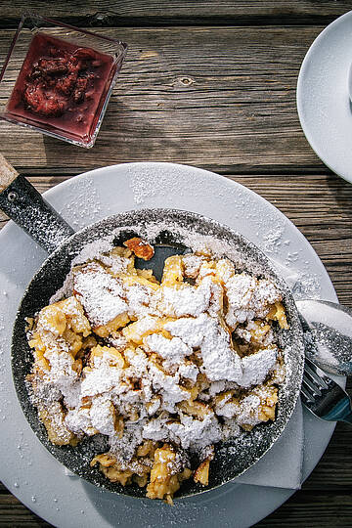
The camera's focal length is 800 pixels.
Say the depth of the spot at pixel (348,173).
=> 707 millimetres
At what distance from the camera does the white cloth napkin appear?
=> 677 millimetres
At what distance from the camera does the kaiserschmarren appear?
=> 607 millimetres
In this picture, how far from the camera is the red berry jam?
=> 694 millimetres
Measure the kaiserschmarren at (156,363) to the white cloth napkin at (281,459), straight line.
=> 154 millimetres
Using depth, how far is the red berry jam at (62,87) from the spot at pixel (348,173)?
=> 263 millimetres
